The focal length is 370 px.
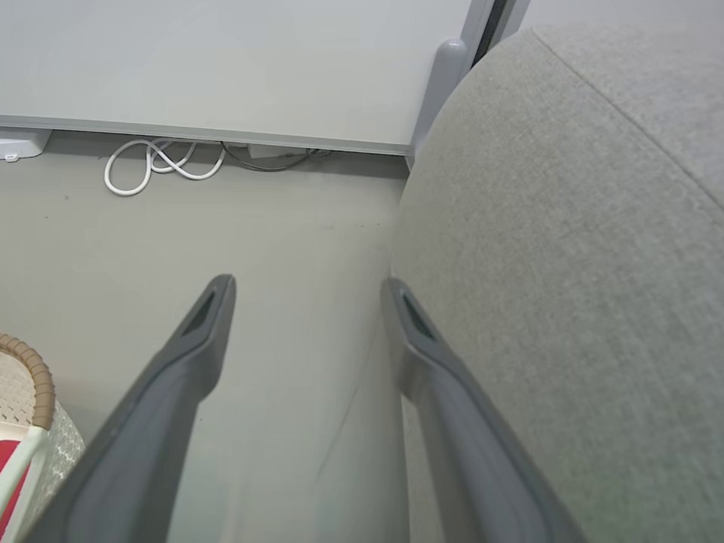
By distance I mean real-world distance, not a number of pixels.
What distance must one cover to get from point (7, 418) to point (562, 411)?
0.421 m

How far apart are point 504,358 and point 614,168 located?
8.5cm

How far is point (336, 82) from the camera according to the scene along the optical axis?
541mm

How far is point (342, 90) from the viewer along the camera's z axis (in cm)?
55.2

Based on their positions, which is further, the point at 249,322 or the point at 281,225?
the point at 281,225

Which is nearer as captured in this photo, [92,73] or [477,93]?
[477,93]

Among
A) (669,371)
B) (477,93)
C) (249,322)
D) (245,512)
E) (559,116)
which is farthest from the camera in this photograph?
(249,322)

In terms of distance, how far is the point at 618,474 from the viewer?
4.29 inches

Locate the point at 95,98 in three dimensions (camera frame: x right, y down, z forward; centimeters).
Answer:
(-41.4, -27.1, 51.4)

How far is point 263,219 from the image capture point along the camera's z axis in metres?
0.570

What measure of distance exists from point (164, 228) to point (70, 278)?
0.143 m

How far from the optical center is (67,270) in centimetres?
44.2

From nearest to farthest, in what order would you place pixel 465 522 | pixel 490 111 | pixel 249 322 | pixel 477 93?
pixel 465 522 < pixel 490 111 < pixel 477 93 < pixel 249 322

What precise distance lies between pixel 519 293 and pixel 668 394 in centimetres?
6.5

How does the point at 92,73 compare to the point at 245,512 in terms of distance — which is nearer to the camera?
the point at 245,512

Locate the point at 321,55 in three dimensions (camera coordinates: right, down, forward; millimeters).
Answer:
(-57, -304, 509)

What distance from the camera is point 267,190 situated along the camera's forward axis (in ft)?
2.023

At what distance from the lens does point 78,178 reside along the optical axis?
0.558 meters

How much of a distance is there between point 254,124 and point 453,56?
31.0 centimetres

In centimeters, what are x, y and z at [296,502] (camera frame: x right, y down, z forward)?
(-6.0, 21.4, 33.4)

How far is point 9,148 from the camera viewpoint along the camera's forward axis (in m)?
0.552

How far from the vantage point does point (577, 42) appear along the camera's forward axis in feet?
0.713

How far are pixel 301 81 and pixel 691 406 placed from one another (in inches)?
22.20
